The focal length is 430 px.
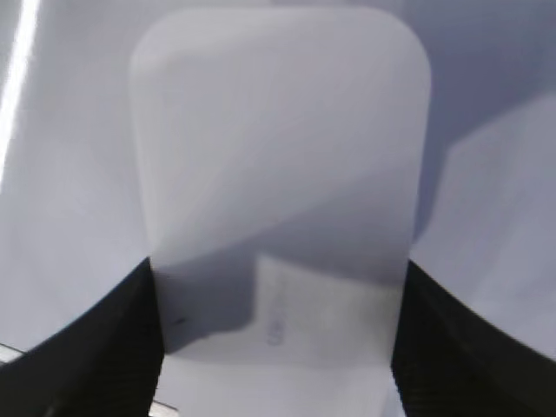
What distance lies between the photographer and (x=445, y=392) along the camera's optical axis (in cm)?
7.9

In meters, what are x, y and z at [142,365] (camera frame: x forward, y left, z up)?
(0.094, 0.030, -0.038)

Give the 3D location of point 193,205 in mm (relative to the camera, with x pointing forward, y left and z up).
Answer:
(97, 20, -3)

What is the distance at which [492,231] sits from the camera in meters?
0.182

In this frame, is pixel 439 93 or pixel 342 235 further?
pixel 439 93

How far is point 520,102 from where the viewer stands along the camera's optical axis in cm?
16.4

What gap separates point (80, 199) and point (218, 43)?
0.137m

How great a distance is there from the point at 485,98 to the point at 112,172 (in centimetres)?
15.7

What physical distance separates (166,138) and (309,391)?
7.9 centimetres

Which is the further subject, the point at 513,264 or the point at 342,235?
the point at 513,264

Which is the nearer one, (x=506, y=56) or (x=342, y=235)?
(x=342, y=235)

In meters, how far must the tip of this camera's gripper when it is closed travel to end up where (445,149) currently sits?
0.095

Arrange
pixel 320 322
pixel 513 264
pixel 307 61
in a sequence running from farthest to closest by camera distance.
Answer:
pixel 513 264 > pixel 320 322 > pixel 307 61

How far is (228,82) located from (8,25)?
137 millimetres

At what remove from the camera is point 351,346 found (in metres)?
0.111

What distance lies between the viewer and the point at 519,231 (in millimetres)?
180

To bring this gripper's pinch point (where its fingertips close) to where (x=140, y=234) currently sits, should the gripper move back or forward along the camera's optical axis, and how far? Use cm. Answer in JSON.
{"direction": "forward", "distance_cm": 7.6}

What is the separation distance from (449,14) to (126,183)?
0.148 metres

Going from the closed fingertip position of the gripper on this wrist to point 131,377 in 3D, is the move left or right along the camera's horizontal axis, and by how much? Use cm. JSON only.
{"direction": "left", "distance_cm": 2.9}

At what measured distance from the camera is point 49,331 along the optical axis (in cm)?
21.7

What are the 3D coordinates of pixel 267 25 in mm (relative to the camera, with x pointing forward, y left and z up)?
(85, 3, 33)

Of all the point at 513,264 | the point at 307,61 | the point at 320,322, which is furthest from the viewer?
the point at 513,264

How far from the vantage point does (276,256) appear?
0.332 feet

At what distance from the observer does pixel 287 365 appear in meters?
0.115

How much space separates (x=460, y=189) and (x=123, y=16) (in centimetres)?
15.2

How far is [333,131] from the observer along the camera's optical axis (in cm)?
9.2

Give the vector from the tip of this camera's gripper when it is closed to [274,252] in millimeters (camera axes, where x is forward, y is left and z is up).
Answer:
(-20, 0, 11)
